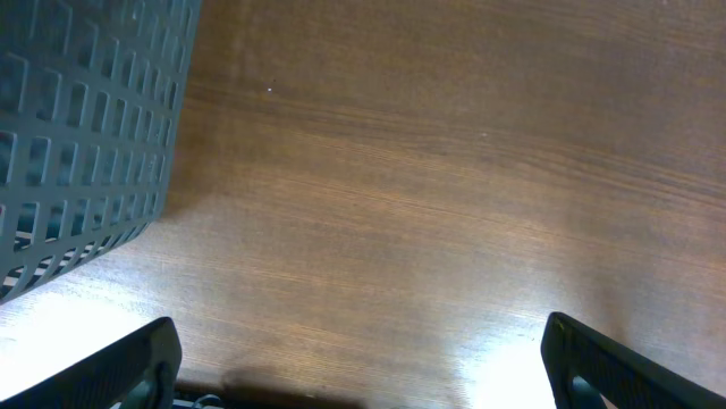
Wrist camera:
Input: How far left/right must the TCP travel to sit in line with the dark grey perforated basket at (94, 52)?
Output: 0.168 m left
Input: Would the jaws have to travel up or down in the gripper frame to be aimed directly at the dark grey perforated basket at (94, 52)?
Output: up
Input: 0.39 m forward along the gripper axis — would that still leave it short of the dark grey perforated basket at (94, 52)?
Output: no
